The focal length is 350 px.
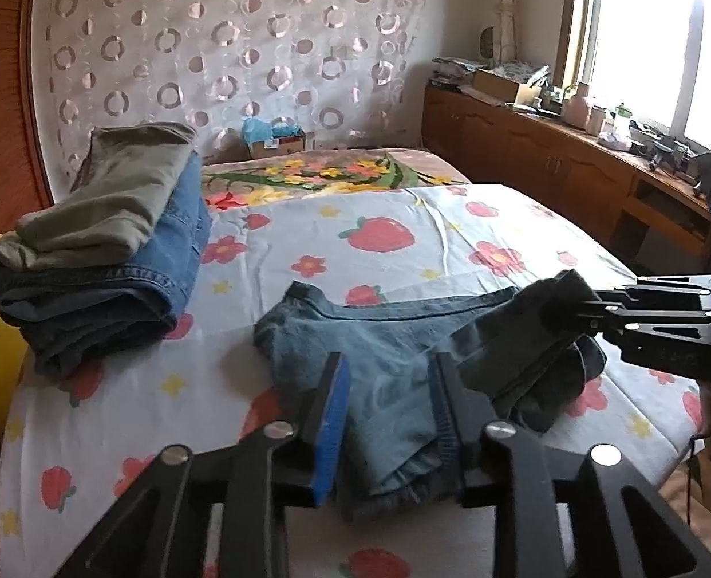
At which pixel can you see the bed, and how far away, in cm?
(441, 236), 39.7 cm

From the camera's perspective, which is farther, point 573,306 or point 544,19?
point 544,19

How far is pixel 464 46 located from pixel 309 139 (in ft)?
4.079

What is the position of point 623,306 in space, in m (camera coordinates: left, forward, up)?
(-0.150, 0.157, -0.012)

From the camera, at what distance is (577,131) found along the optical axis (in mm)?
1263

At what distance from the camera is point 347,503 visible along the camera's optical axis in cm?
15.8

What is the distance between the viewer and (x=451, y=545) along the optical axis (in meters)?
0.148

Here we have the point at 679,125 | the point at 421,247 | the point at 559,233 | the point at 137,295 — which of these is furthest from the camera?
the point at 679,125

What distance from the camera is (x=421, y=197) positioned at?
18.79 inches

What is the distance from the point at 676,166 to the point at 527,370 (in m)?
1.476

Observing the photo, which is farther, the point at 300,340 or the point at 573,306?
the point at 300,340

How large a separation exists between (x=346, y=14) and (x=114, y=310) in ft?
6.706

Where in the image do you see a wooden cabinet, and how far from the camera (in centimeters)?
[567, 173], 126.2 centimeters

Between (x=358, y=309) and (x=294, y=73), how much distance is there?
1904 millimetres

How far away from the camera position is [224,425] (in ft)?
0.676

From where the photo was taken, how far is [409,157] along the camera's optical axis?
1428 mm

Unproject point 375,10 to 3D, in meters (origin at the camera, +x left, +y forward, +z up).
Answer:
(-0.070, 1.559, 1.597)

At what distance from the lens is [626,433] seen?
0.187 metres

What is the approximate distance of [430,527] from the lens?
15.7cm
